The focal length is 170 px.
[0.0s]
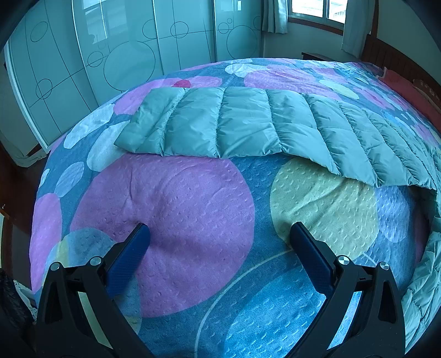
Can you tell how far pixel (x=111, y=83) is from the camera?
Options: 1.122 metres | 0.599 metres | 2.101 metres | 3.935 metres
1.122 metres
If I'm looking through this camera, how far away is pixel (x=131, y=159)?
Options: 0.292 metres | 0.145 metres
0.145 metres
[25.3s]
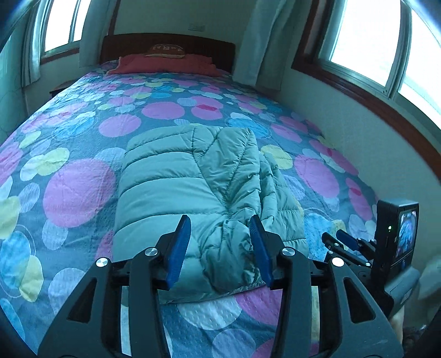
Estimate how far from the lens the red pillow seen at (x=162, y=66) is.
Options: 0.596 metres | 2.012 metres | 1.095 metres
1.095 metres
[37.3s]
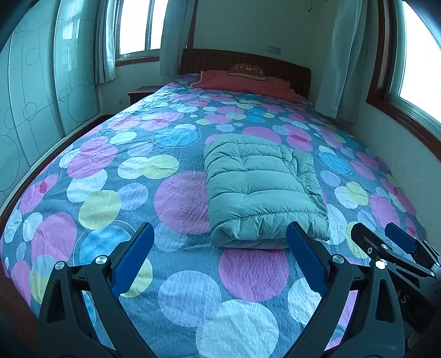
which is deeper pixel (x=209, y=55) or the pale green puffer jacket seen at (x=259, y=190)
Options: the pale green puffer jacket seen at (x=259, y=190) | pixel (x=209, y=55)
pixel (x=209, y=55)
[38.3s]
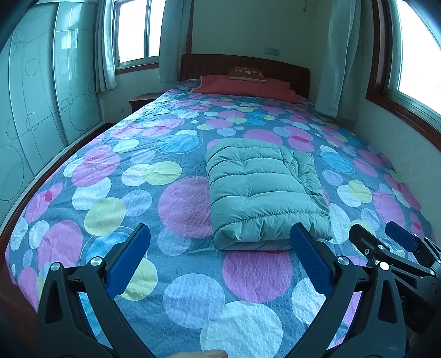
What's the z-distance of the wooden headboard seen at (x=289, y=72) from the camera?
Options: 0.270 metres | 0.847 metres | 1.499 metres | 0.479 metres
1.499 metres
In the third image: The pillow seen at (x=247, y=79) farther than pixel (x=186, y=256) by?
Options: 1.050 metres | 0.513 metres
1.050 metres
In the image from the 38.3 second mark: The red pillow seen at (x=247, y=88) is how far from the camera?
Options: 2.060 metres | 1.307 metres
1.307 metres
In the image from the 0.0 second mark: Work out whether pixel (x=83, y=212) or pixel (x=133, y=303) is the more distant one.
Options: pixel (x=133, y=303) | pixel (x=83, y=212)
pixel (x=83, y=212)
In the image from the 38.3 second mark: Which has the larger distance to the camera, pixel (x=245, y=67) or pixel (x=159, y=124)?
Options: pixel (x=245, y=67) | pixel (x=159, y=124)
pixel (x=245, y=67)
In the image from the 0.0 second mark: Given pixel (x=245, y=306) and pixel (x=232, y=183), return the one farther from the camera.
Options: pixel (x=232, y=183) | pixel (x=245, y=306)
pixel (x=232, y=183)
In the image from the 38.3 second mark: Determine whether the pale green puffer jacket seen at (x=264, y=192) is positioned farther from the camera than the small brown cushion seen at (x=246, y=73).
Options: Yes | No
No
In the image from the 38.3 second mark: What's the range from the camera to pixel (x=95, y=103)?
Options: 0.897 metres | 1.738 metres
1.738 metres
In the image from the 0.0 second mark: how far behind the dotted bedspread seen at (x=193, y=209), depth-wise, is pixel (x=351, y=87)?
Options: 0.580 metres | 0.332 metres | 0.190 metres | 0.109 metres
0.190 metres
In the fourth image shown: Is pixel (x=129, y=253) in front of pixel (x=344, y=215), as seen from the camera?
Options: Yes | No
Yes
